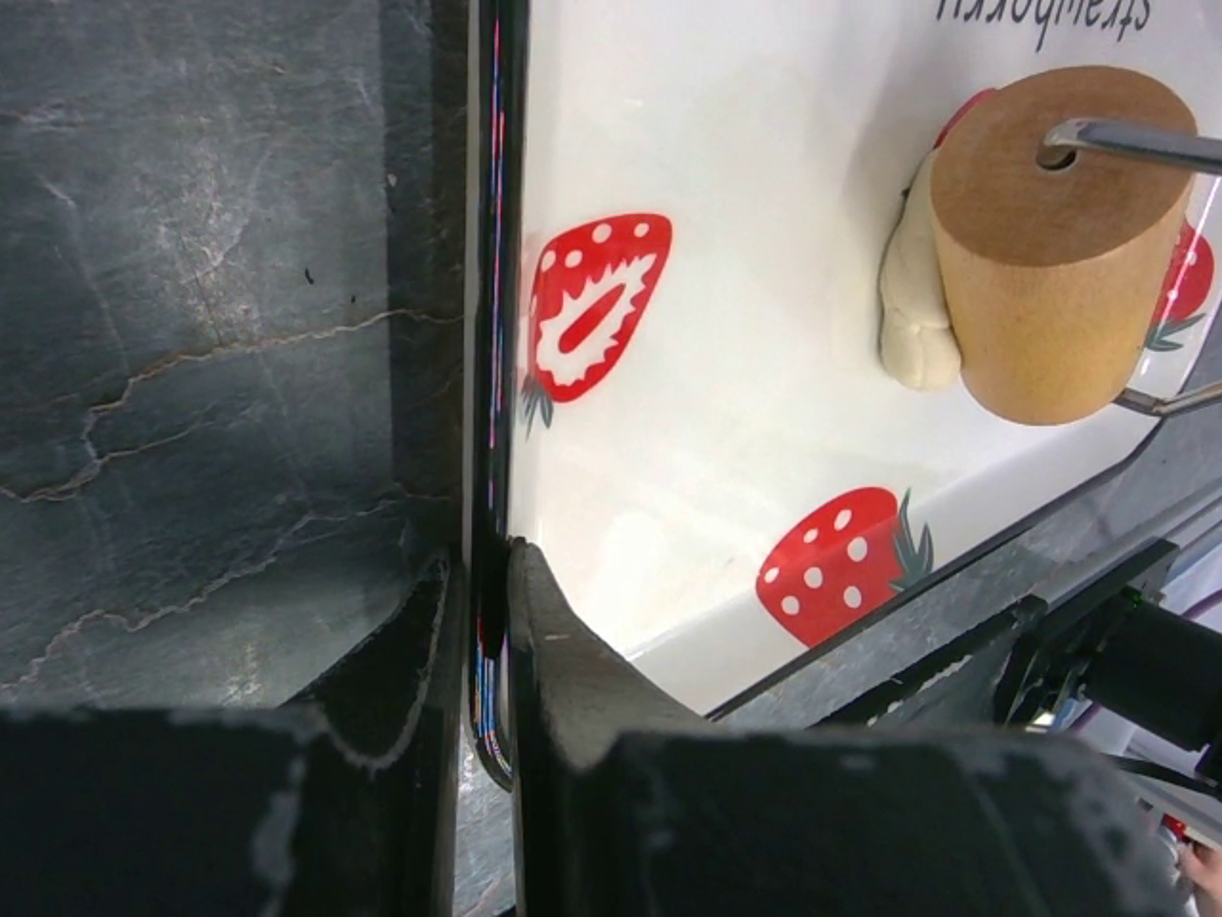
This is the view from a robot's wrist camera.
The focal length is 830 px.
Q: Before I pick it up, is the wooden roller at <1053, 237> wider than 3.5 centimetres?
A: Yep
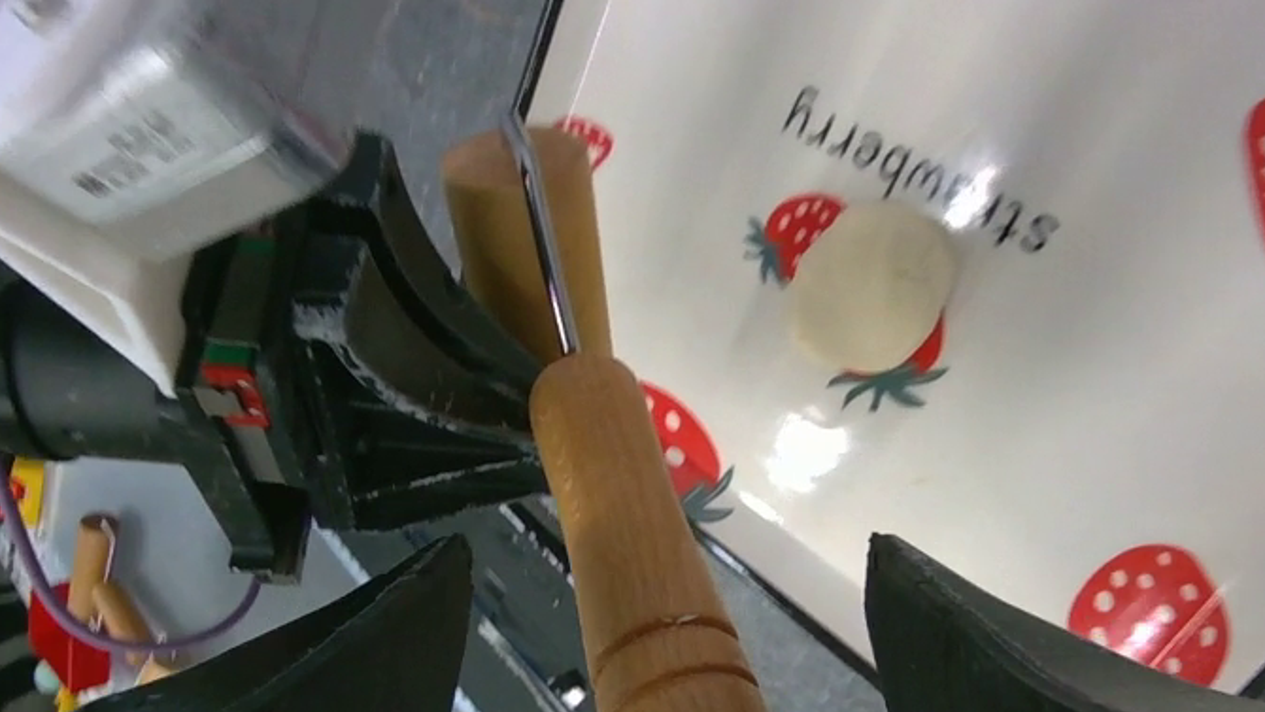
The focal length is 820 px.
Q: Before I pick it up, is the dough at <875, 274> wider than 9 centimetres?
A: Nope
